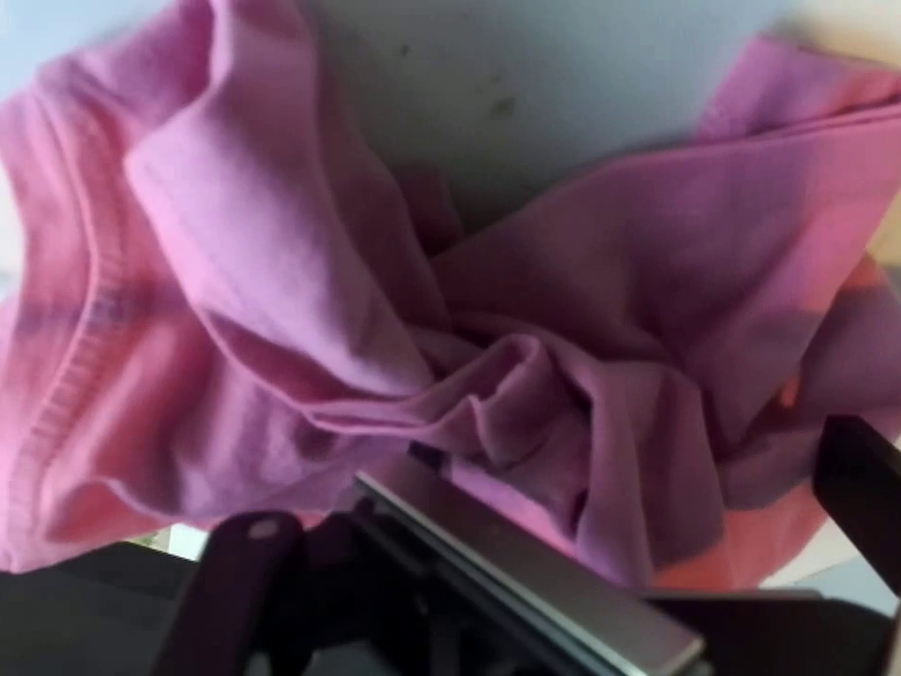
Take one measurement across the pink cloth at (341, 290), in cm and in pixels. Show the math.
True span ≈ 17.8 cm
Opposite edges: (21, 283), (900, 303)
Apparent span = sqrt((900 - 21)^2 + (303 - 283)^2) = 879 px
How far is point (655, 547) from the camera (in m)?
0.143
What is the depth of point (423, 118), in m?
0.126
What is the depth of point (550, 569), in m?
0.088
